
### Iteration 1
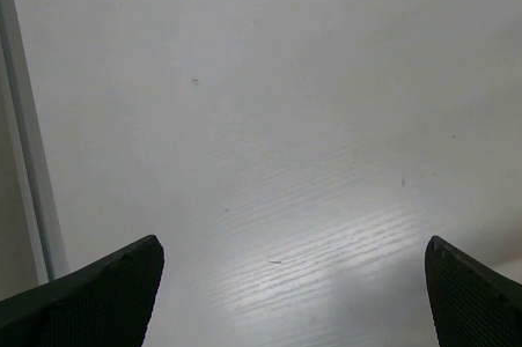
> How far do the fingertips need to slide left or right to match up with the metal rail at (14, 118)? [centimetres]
28.3 cm left
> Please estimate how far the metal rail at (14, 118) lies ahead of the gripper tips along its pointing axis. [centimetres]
Roughly 24.9 cm

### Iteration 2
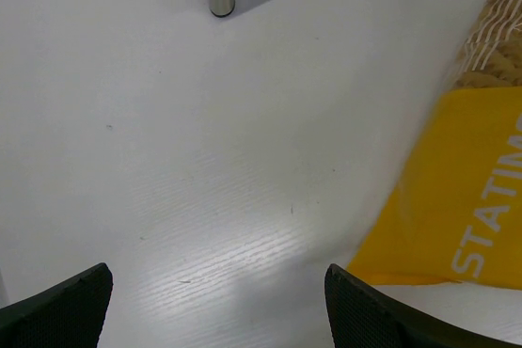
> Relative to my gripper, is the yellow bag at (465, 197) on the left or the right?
Right
